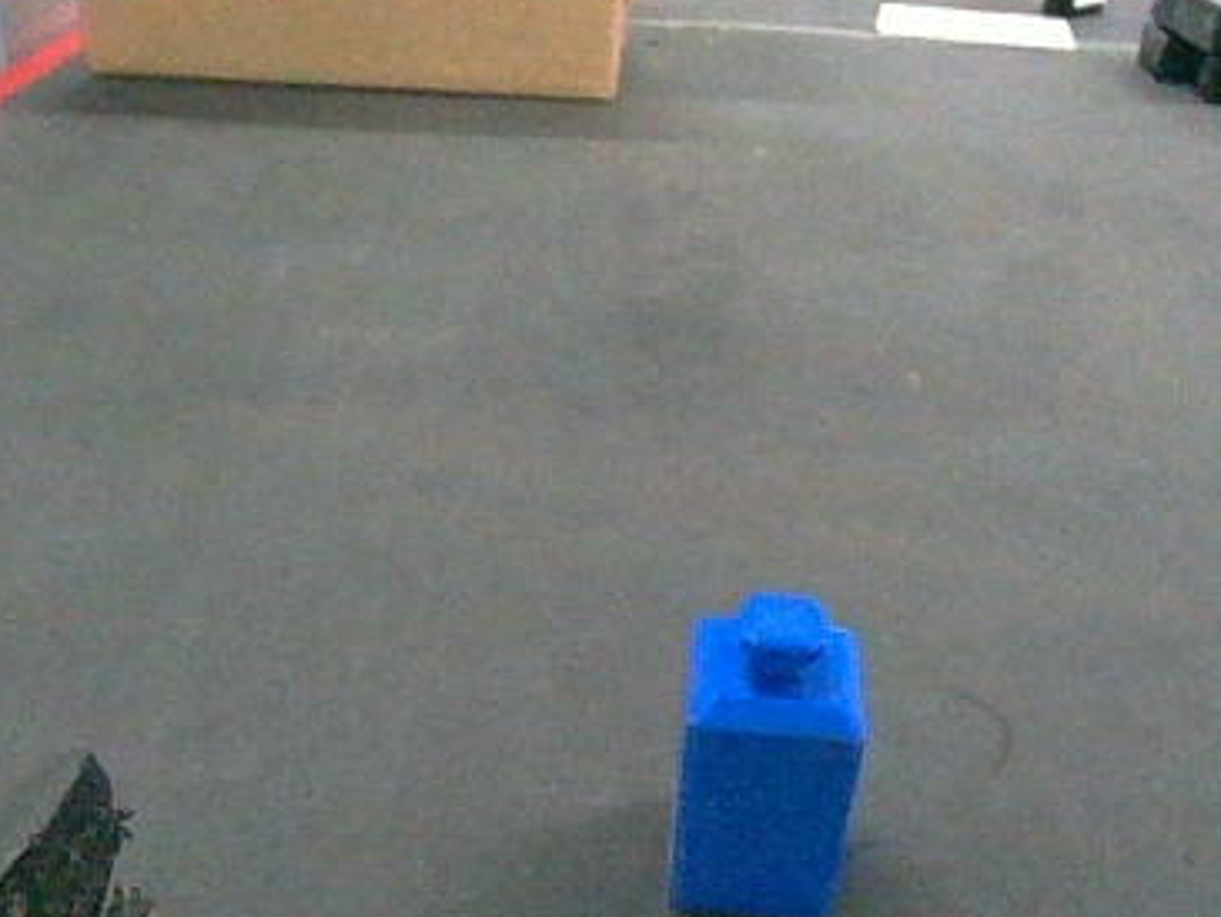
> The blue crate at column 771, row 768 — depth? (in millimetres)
Roughly 350 mm
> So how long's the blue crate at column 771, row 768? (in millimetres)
Roughly 92 mm
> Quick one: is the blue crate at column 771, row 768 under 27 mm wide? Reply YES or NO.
NO
